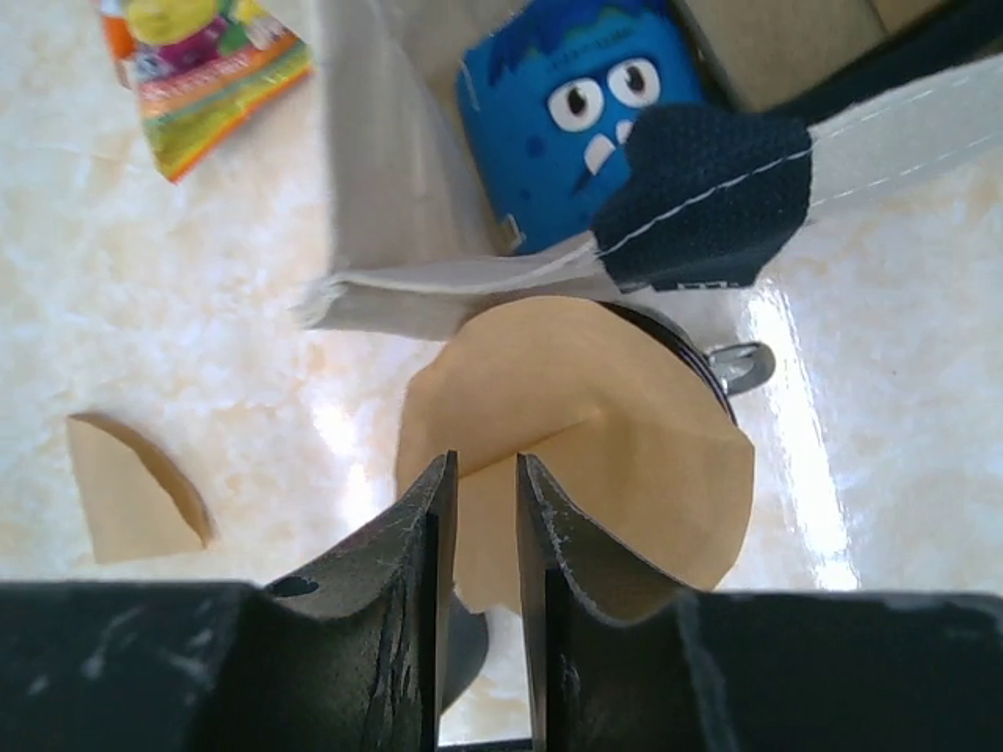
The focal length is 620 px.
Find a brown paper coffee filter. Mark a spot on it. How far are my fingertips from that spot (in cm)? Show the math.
Where the fingertips would meet: pixel (486, 464), depth ≈ 14.9 cm
Brown paper coffee filter: pixel (552, 379), depth ≈ 18.9 cm
Forward = object depth - fingertip depth = 18.9 - 14.9 = 4.0 cm
Right of the fingertips ≈ 1.9 cm
Down from the fingertips ≈ -2.1 cm
Distance = sqrt(forward^2 + right^2 + down^2) = sqrt(4.0^2 + 1.9^2 + (-2.1)^2) = 4.9 cm
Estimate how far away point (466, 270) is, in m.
0.120
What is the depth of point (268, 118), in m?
0.393
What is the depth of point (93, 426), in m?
0.432
